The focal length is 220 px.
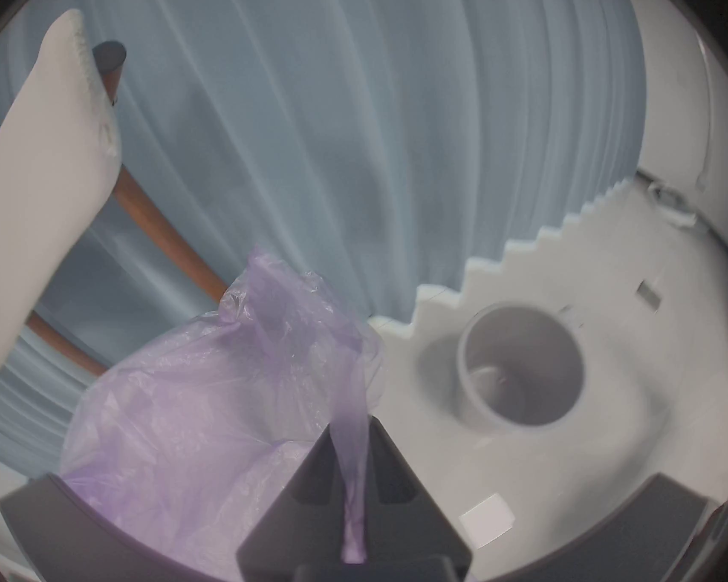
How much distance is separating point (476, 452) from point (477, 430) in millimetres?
52

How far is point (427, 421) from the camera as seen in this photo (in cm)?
46.8

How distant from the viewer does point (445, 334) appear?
61.0 centimetres

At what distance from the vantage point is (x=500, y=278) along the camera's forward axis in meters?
0.685

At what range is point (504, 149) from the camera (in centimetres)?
42.9

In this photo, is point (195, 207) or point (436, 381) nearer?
point (195, 207)

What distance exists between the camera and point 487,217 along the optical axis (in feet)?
1.894

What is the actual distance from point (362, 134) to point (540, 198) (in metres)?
0.640

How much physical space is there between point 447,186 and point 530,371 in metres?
0.444

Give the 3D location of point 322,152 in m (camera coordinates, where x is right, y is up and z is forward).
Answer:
(-0.065, 0.225, 0.322)

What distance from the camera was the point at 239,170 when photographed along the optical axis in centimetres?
23.7

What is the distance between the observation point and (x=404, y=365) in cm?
58.0

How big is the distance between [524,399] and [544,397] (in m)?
0.082

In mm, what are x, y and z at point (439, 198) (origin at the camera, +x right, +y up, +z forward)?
(170, 207, 468)

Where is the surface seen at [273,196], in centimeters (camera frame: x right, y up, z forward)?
(-12.5, 13.4, 28.1)

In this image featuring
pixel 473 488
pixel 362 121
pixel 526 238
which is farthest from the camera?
pixel 526 238

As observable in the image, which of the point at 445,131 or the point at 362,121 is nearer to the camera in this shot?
the point at 362,121

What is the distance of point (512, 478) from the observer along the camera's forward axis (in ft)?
1.076

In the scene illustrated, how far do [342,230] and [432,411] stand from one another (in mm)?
468

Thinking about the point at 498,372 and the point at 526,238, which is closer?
the point at 498,372

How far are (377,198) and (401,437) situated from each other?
1.690ft

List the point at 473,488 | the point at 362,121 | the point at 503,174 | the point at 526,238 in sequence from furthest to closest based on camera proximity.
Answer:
the point at 526,238 > the point at 503,174 > the point at 473,488 > the point at 362,121

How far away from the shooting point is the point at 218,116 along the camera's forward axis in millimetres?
177
